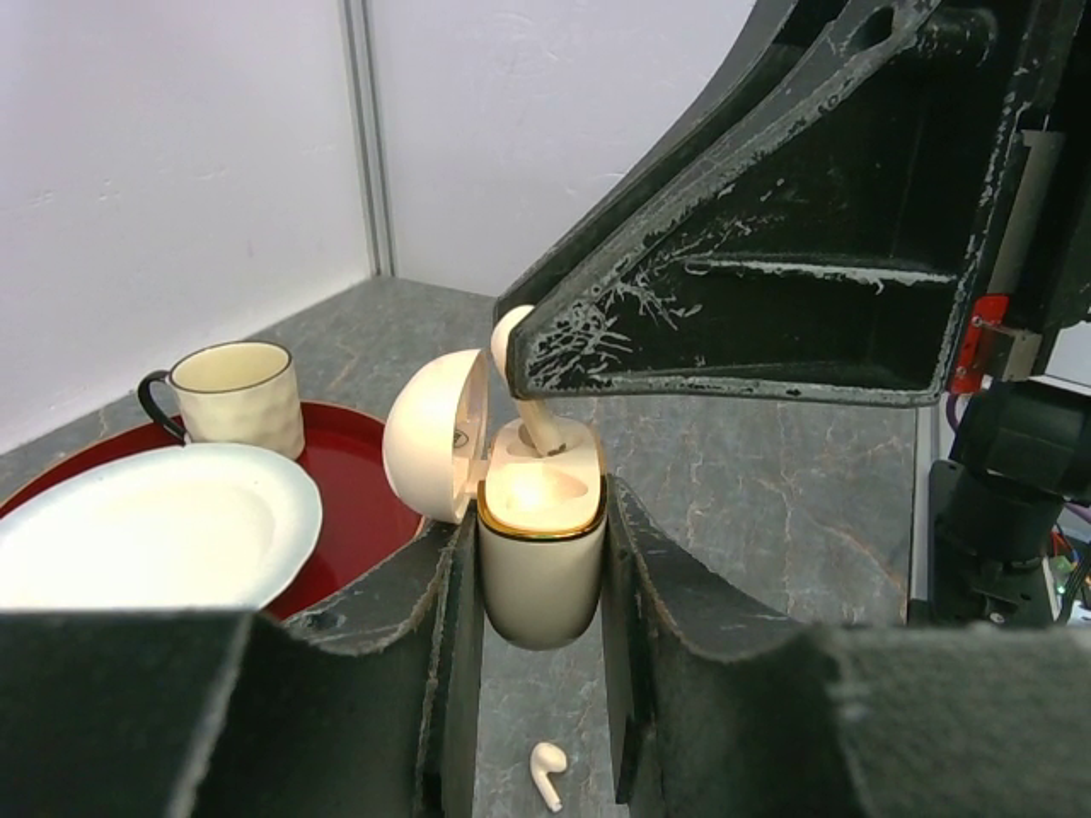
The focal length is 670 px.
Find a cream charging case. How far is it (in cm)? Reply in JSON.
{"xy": [539, 503], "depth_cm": 11.4}
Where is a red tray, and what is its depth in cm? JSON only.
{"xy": [369, 524], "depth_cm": 49.2}
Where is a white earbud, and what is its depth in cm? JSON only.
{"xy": [548, 757], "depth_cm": 33.8}
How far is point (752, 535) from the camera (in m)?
0.50
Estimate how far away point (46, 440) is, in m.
0.58
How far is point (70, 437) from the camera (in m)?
0.59
